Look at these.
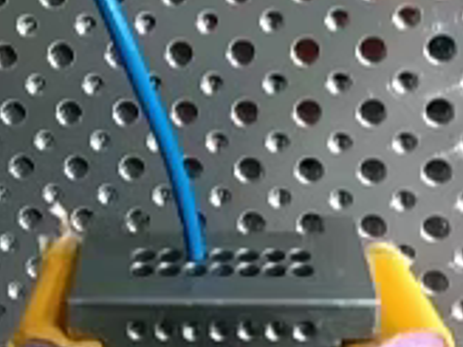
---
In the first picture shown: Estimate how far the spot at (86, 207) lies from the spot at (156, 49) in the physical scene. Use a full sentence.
The distance from the spot at (156, 49) to the spot at (86, 207) is 6.5 cm.
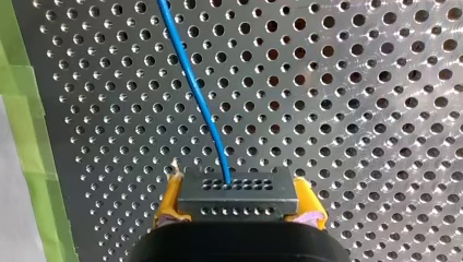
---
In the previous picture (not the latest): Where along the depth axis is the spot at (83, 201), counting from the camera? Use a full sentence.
Seen from the camera, the spot at (83, 201) lies at a depth of 29.7 cm.
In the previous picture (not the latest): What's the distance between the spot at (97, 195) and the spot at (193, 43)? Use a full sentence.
The distance separating the spot at (97, 195) and the spot at (193, 43) is roughly 6.6 cm.
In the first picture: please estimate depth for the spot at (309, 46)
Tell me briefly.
The depth of the spot at (309, 46) is 26.6 cm.
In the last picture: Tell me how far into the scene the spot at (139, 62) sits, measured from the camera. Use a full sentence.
The z-distance from the camera to the spot at (139, 62) is 27.2 cm.
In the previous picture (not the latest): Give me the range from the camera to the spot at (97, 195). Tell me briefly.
The depth at the spot at (97, 195) is 29.5 cm.
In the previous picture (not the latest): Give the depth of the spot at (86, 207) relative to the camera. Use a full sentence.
From where the picture was taken, the spot at (86, 207) is about 29.8 cm away.
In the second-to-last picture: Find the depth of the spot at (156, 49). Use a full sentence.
The z-distance from the camera to the spot at (156, 49) is 27.0 cm.
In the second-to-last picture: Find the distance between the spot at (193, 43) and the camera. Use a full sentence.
The distance from the camera to the spot at (193, 43) is 26.7 cm.
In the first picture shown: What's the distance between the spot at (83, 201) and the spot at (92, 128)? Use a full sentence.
The spot at (83, 201) and the spot at (92, 128) sit about 2.8 cm from each other.
